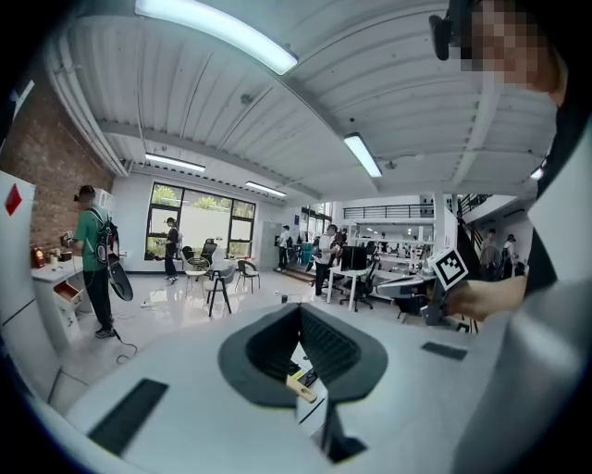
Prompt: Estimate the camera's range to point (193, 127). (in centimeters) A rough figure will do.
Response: 155 centimeters

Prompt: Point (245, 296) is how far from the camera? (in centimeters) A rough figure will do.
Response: 267 centimeters

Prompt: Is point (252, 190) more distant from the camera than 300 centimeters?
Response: yes

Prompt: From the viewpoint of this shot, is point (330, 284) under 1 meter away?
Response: no

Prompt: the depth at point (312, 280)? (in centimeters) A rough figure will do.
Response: 378 centimeters

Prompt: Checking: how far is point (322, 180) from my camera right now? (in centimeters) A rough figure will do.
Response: 351 centimeters

